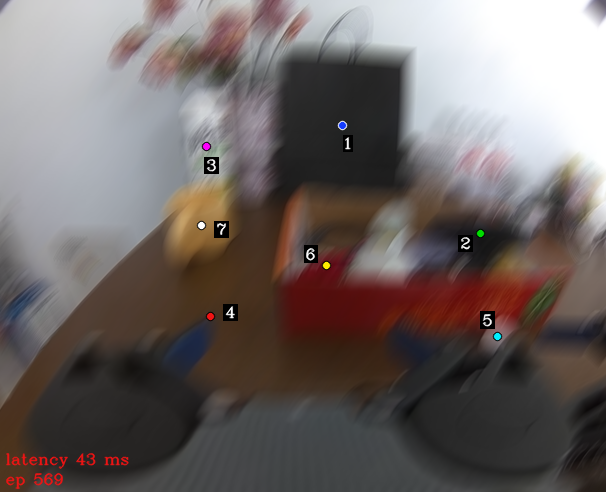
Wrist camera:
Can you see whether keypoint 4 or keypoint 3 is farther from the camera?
Keypoint 3
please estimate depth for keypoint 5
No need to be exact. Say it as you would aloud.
Two hundred twenty-three millimetres
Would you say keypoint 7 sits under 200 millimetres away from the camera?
No
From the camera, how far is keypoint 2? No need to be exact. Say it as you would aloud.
Two hundred sixty-five millimetres
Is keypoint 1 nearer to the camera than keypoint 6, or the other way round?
Keypoint 6
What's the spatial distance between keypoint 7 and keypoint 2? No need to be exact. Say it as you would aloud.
Three hundred forty-four millimetres
